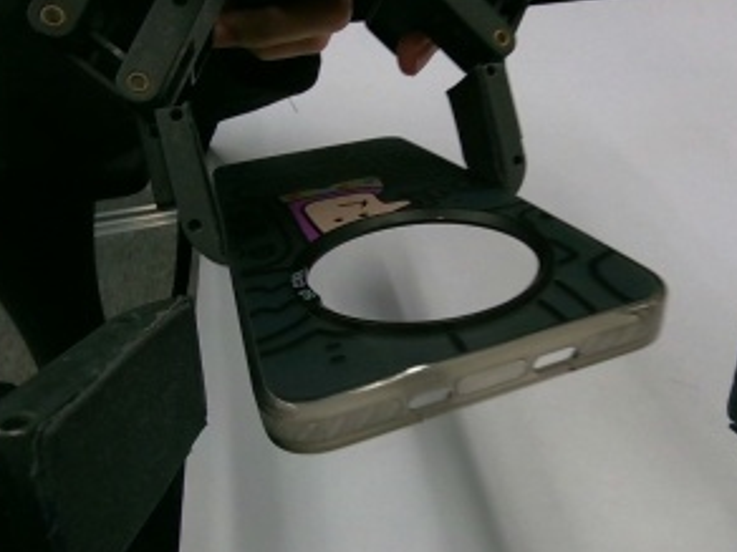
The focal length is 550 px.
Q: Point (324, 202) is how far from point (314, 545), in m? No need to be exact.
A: 0.11
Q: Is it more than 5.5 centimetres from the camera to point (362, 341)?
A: Yep
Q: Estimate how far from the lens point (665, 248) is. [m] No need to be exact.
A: 0.26
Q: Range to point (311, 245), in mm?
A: 134
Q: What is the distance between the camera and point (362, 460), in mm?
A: 196
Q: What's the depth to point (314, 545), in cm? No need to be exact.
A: 18
